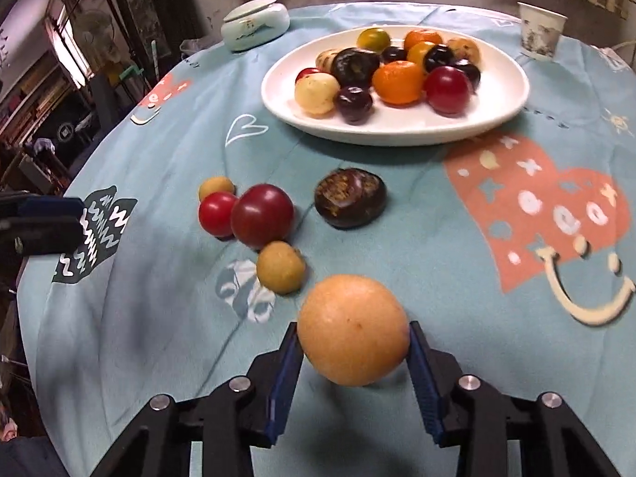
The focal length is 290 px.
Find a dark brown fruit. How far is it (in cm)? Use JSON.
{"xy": [350, 198], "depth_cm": 15.8}
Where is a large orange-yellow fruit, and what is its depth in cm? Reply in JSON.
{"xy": [353, 326], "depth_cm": 9.6}
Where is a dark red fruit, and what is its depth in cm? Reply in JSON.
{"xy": [448, 89], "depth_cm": 18.4}
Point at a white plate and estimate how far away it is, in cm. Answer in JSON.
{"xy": [502, 95], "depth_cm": 20.1}
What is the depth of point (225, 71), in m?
0.354
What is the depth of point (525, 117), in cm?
20.0
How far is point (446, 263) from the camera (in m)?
0.153
